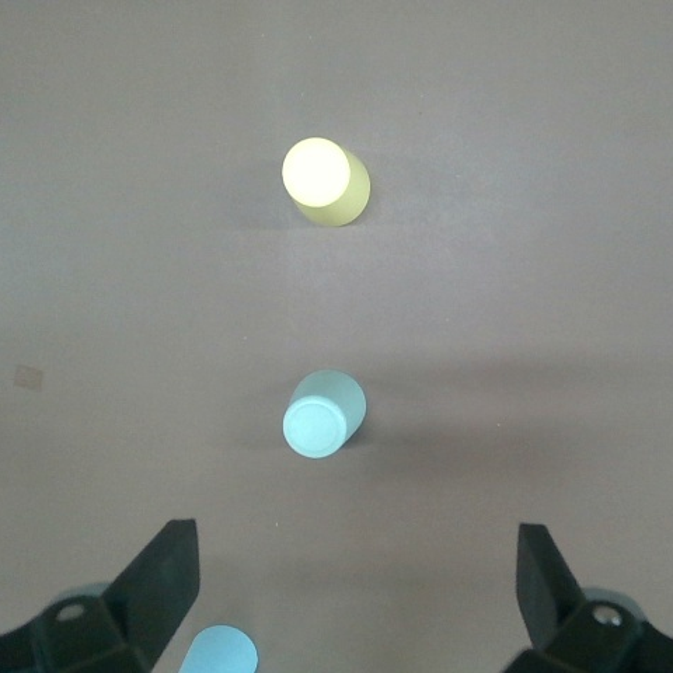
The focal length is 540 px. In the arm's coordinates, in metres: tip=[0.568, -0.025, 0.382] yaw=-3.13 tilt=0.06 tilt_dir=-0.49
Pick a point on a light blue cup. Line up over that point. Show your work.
Light blue cup: pixel (328, 405)
Spot straight below the gripper: (405, 364)
Gap right in the picture: about -0.063 m
Gap up in the picture: about -0.024 m
Picture right, in the arm's axes = (cos(yaw), sin(yaw)) = (cos(-3.13), sin(-3.13)) = (-1.000, -0.012)
Picture up, in the arm's axes = (-sin(yaw), cos(yaw)) = (0.012, -1.000)
Move = gap right * picture right + gap up * picture up = -0.063 * (-1.000, -0.012) + (-0.024) * (0.012, -1.000) = (0.063, 0.025) m
Target = tip + move = (0.568, -0.025) + (0.063, 0.025) = (0.631, 0.000) m
Length of the move = sqrt(0.063^2 + 0.025^2) = 0.068 m
Lined up already (within 0.02 m)? 0.068 >= 0.02, so no
